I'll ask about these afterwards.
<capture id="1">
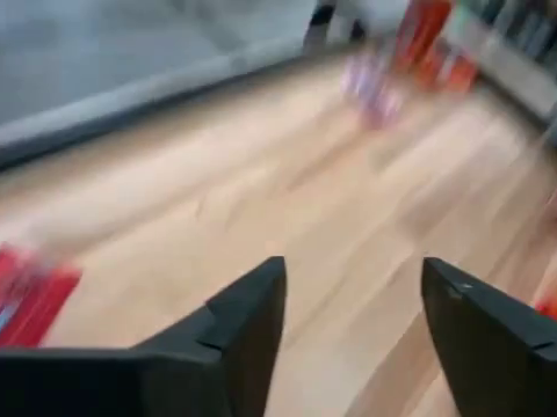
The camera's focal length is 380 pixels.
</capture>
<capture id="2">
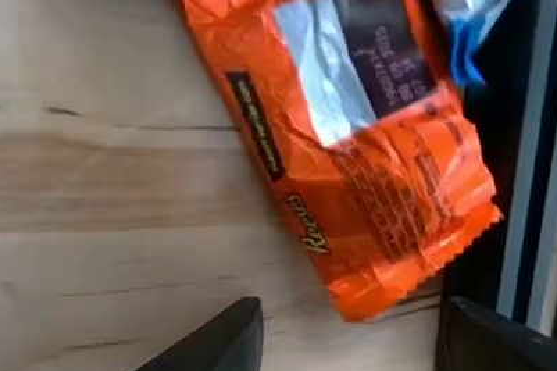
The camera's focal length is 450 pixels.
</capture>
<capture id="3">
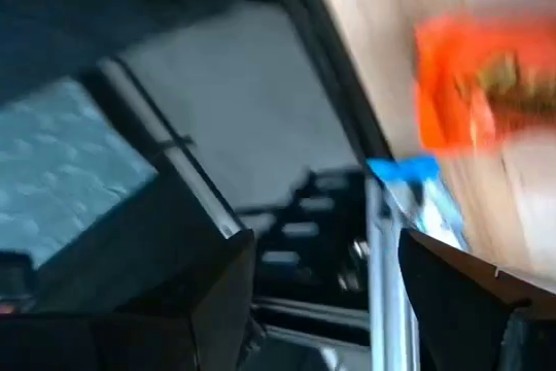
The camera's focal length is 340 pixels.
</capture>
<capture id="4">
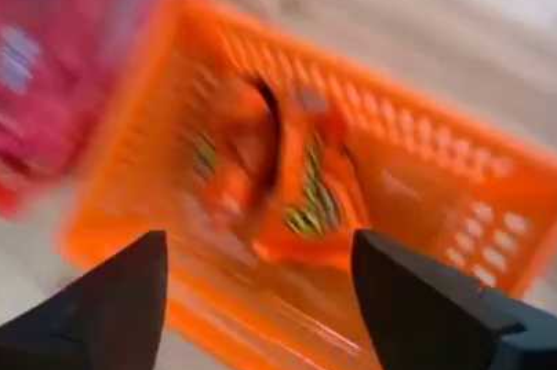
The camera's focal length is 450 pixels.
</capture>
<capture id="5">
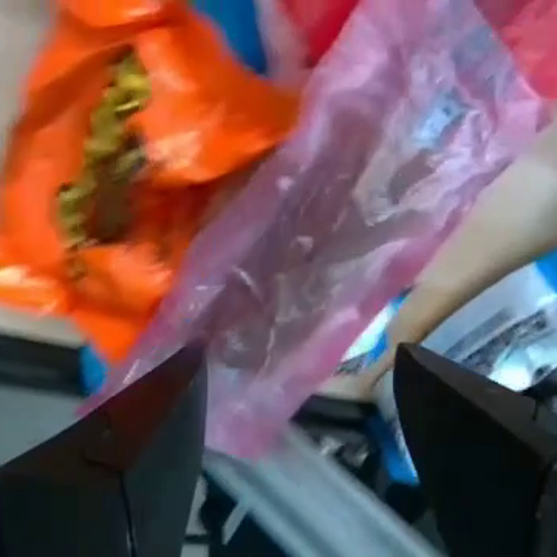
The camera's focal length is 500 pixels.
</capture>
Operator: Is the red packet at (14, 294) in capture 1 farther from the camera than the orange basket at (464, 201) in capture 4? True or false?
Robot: true
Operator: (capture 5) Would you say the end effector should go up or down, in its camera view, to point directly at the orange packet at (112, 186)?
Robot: up
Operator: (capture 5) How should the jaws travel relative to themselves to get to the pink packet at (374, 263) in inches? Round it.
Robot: right 1, up 1, forward 0
